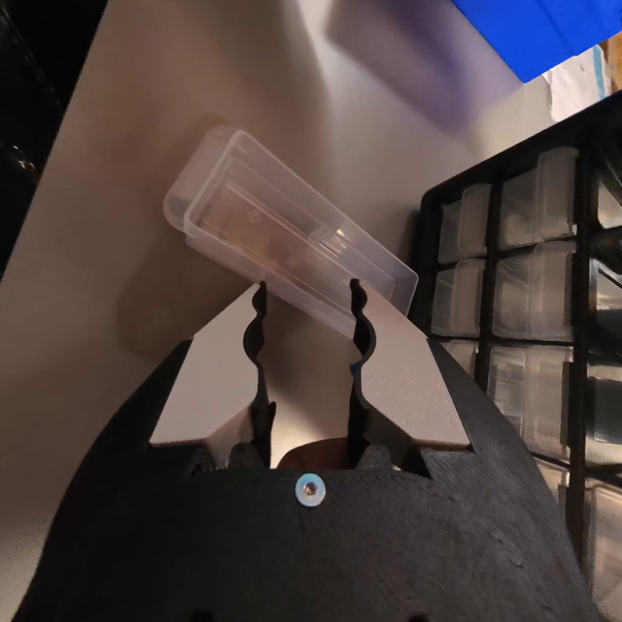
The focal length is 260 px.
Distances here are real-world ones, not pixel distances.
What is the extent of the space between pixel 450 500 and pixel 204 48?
0.790 feet

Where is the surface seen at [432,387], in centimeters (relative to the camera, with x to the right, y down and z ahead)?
(3.6, 2.3, 7.7)

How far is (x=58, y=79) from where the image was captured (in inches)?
6.19

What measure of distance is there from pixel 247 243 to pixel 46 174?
0.312 feet

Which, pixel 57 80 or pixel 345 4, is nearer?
pixel 57 80

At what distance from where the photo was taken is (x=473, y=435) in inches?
2.56

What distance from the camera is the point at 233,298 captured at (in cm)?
15.9

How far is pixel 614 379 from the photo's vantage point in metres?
0.130

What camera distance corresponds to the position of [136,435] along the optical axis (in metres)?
0.063

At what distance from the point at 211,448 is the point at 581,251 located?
0.655 feet

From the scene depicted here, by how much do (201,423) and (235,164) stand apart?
142mm

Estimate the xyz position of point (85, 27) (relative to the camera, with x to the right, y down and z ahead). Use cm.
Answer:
(-13.9, -17.5, 16.0)

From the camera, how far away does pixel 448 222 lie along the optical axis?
0.710 ft

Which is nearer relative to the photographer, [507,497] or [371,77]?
[507,497]

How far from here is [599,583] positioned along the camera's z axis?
11.1 centimetres

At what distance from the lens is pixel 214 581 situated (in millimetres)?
40

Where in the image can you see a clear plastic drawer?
(269, 229)

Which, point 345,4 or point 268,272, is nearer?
point 268,272
